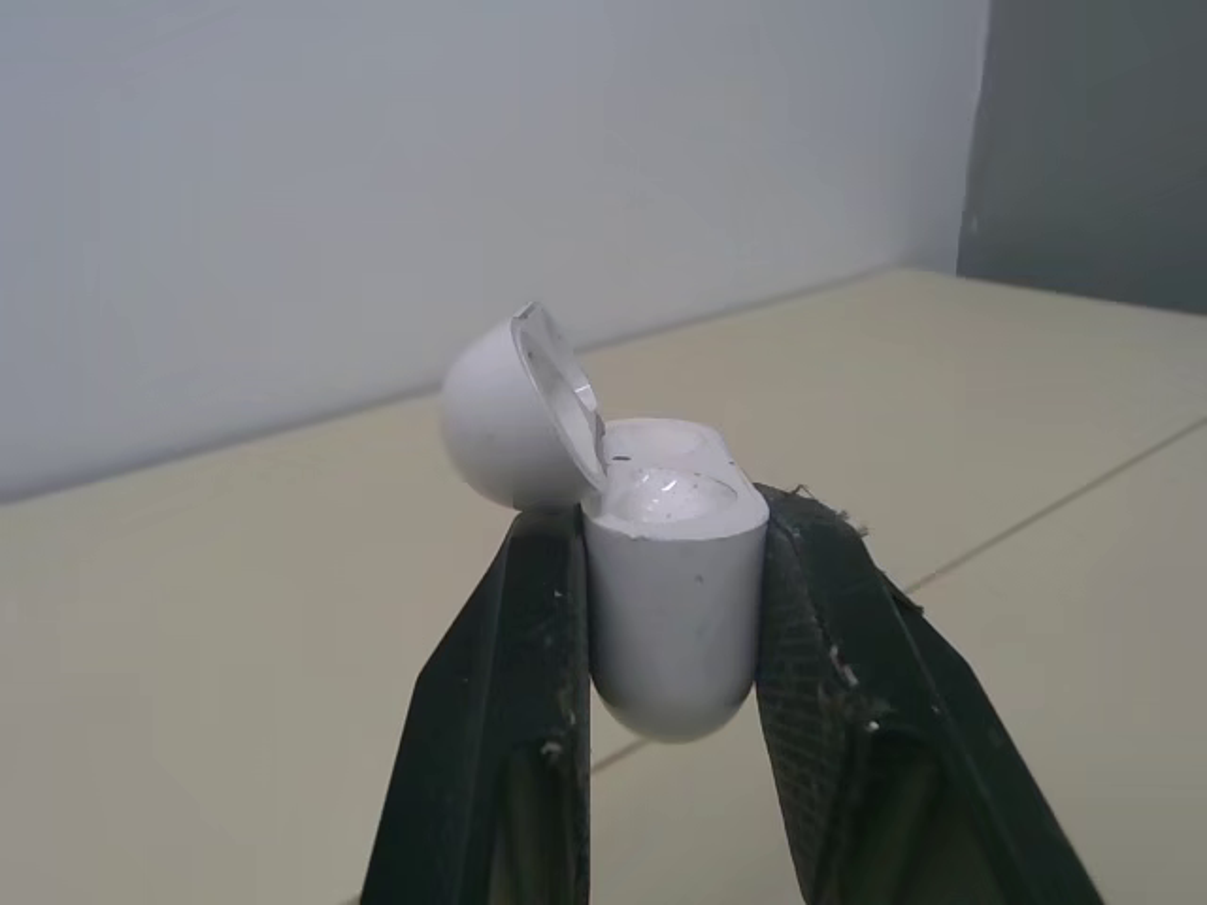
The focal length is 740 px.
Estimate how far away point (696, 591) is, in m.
0.075
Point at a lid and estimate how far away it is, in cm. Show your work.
Position in the image: (521, 425)
Endpoints: (476, 341), (568, 503)
Size in pixels = sqrt((568 - 476)^2 + (503 - 341)^2) = 186 px
True size: about 2.1 cm
Depth = focal length * true size / size in pixels = 740 * 2.1 / 186 = 8.4 cm
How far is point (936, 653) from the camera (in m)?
0.064
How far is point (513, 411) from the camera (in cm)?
7.8
